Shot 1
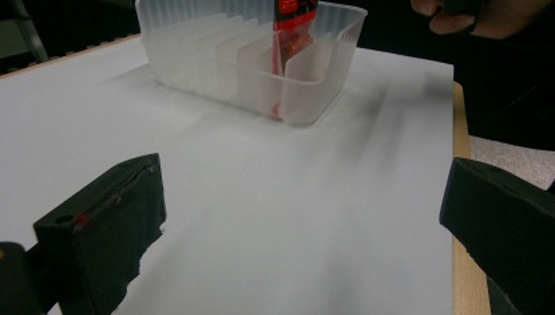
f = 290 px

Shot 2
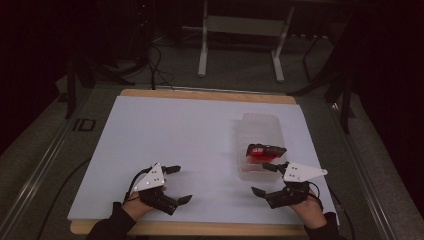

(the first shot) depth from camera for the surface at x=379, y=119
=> 31.7 centimetres
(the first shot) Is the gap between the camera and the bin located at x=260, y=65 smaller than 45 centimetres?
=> Yep
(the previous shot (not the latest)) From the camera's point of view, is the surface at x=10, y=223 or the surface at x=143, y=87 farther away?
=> The surface at x=143, y=87
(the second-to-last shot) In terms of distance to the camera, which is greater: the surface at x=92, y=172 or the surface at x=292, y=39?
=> The surface at x=292, y=39
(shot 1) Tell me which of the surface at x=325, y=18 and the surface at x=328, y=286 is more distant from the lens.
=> The surface at x=325, y=18
